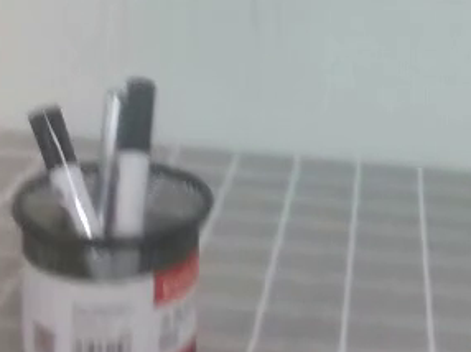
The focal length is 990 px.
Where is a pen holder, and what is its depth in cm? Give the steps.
Position in the image: (107, 303)
Endpoints: (22, 301), (195, 294)
Span in the image = √((195 − 22)² + (301 − 294)²) = 173 px
True span ≈ 7.5 cm
Distance from the camera = focal length × true span ÷ span in the image = 990 × 7.5 ÷ 173 = 42.9 cm
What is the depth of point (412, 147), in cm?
78.2
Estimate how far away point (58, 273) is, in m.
0.424
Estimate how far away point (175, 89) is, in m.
0.787
